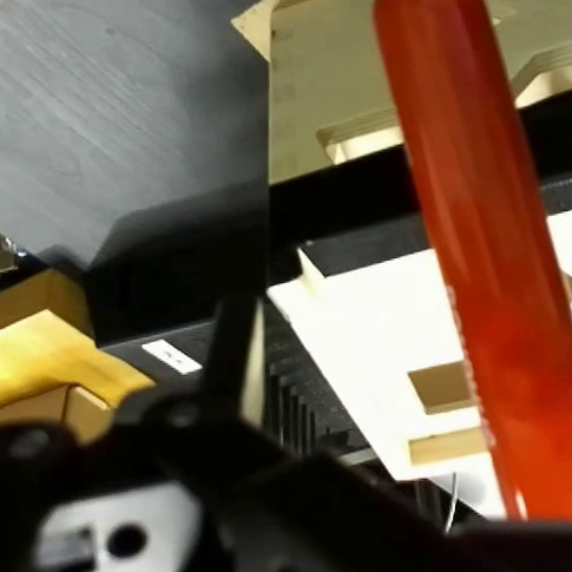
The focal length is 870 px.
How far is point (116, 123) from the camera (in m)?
0.40
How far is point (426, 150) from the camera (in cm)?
14.3
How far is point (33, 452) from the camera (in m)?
0.10
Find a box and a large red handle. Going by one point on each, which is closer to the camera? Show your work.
Box: at (67, 403), depth ≈ 49.8 cm
Large red handle: at (449, 89), depth ≈ 14.1 cm
Comparison: 14.1 < 49.8
Closer: large red handle
